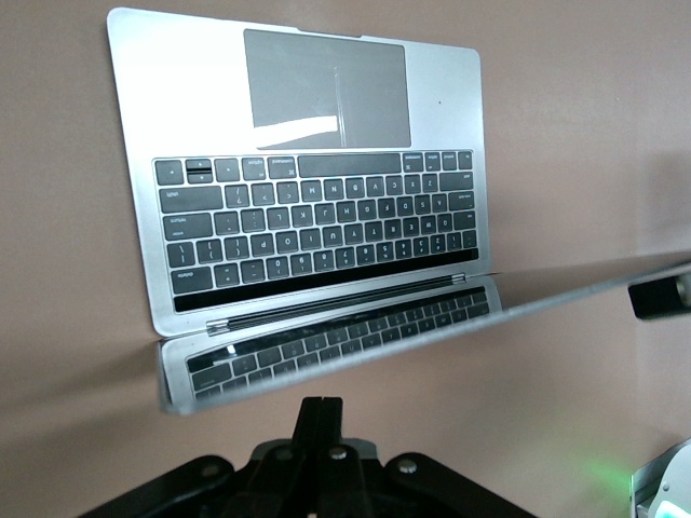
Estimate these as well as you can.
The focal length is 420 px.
> How much jaw opening does the keyboard located at (276, 226) require? Report lengths in m.
Around 0.102 m across.
